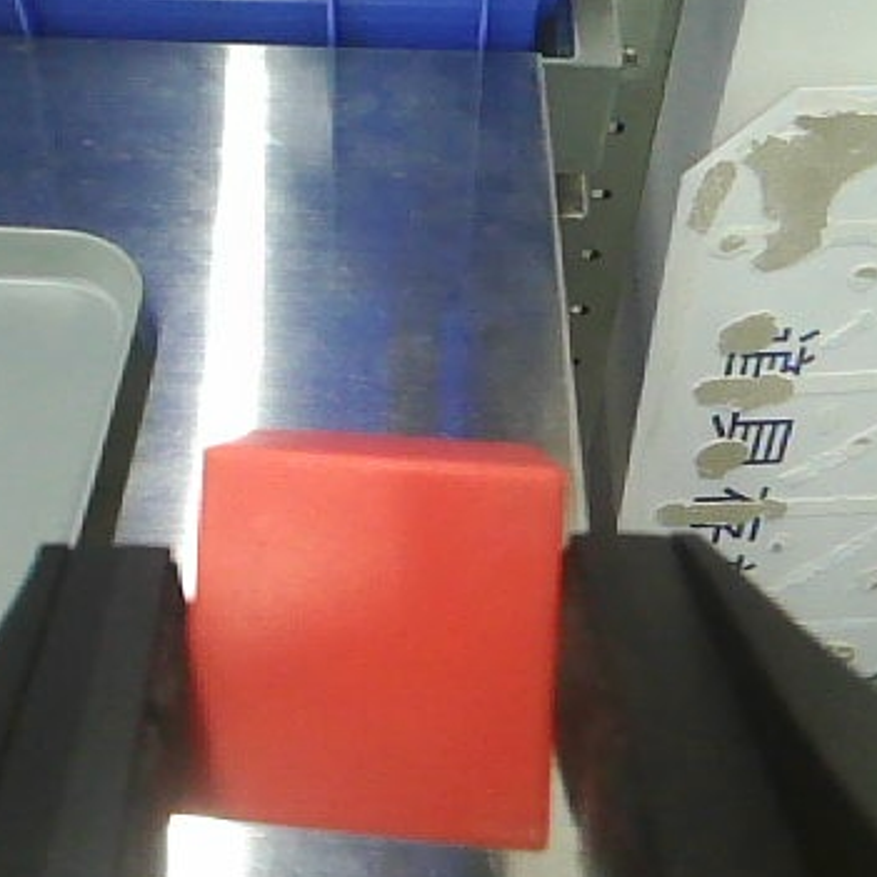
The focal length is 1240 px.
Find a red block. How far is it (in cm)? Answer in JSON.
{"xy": [373, 580], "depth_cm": 10.8}
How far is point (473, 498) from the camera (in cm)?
10.8
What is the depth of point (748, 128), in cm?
80.0
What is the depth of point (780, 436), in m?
0.99
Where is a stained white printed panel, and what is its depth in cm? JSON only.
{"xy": [870, 381], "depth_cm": 95.2}
